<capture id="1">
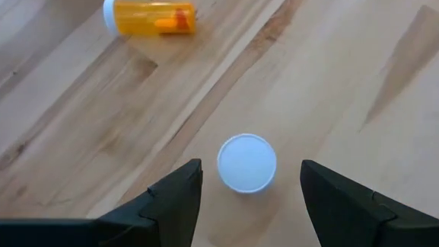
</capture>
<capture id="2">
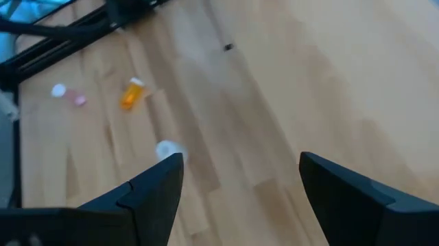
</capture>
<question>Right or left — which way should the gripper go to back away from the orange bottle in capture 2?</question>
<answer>right</answer>
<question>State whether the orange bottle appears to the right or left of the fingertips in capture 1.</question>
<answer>left</answer>
